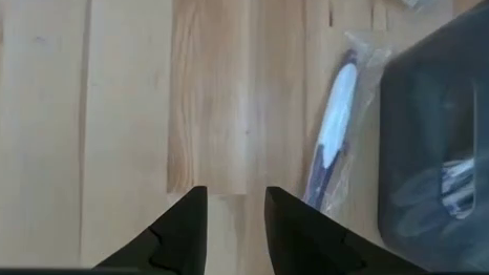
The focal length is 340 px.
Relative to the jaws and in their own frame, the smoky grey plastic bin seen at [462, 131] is 10.1 cm right, 0.8 cm up and 4.3 cm forward.
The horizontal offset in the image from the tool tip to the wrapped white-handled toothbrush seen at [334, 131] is 6.1 cm right.
